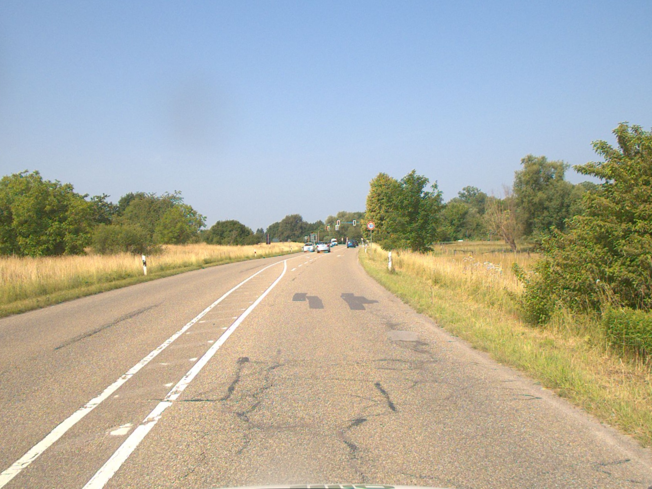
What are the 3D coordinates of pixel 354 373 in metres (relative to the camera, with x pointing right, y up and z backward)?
(0.33, -1.44, -7.72)

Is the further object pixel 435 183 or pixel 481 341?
pixel 435 183

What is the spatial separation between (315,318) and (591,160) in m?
5.97

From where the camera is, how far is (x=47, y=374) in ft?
24.8

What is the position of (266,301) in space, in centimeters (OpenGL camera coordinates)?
(-152, -140, -1684)

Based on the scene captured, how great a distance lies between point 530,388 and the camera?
23.6ft

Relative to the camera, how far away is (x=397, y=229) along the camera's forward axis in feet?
161

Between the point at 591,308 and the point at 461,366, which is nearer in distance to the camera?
the point at 461,366

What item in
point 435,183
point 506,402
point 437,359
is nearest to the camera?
point 506,402

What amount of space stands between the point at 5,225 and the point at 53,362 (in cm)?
5121

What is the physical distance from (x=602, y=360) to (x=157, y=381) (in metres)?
5.93

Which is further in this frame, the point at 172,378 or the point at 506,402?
the point at 172,378

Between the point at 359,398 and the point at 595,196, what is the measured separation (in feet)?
20.5

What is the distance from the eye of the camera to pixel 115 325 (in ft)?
39.4

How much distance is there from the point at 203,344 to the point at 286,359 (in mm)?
1804

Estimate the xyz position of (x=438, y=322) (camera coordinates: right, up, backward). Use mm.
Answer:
(2192, -1458, -12944)

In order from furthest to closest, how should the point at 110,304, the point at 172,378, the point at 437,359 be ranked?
the point at 110,304
the point at 437,359
the point at 172,378

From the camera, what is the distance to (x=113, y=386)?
6.89 meters

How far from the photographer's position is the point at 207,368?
800 centimetres

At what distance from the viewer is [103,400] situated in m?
6.28

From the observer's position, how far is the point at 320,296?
1866cm

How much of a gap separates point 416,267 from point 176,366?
2368 centimetres

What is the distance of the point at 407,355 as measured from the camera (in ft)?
30.0
